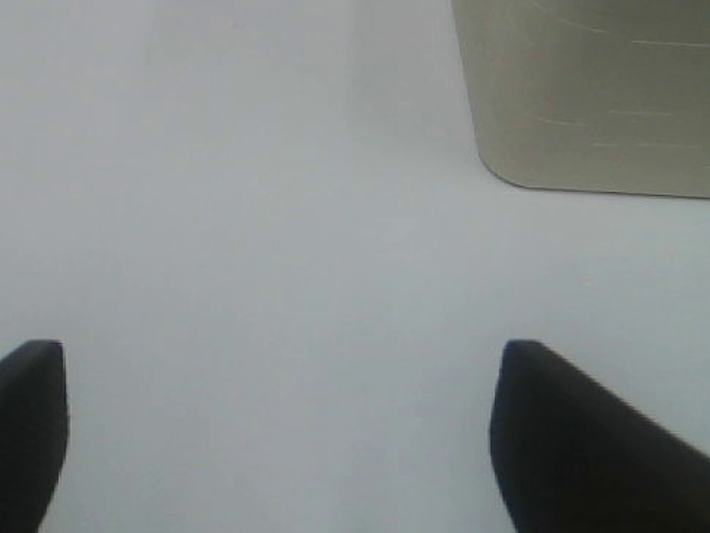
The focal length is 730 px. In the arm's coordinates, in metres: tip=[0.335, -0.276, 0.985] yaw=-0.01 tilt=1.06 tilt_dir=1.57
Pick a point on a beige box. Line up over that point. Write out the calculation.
Beige box: at (603, 54)
Where the gripper would land: below the picture
Offset right in the picture ≈ 0.168 m
Offset up in the picture ≈ 0.247 m
Picture right, in the arm's axes = (cos(yaw), sin(yaw)) = (cos(-0.01), sin(-0.01)) = (1.000, -0.010)
Picture up, in the arm's axes = (-sin(yaw), cos(yaw)) = (0.010, 1.000)
Move = offset right × picture right + offset up × picture up = 0.168 × (1.000, -0.010) + 0.247 × (0.010, 1.000) = (0.170, 0.245) m
New position = tip + move = (0.335, -0.276) + (0.170, 0.245) = (0.505, -0.031) m
Length of the move = √(0.170² + 0.245²) = 0.298 m
Lined up before moving (within 0.02 m)? 0.298 ≥ 0.02, so no
